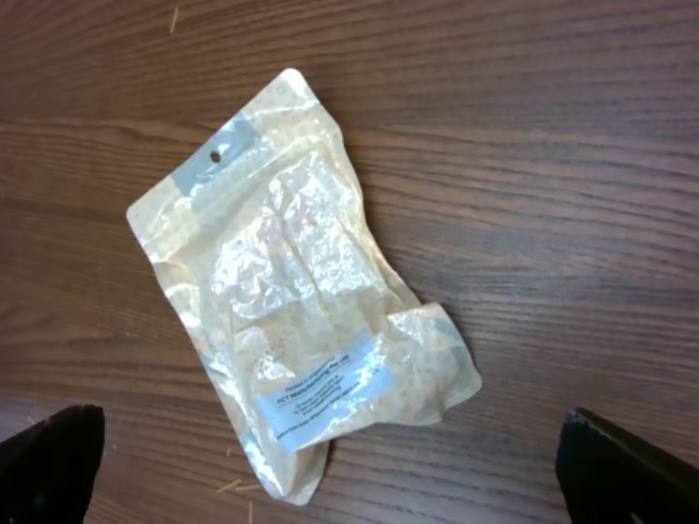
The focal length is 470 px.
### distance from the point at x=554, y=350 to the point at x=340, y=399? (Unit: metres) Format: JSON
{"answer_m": 0.113}

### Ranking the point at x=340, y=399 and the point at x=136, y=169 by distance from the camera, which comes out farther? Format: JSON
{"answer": "point at x=136, y=169"}

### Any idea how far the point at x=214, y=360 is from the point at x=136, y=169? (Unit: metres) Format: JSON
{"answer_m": 0.168}

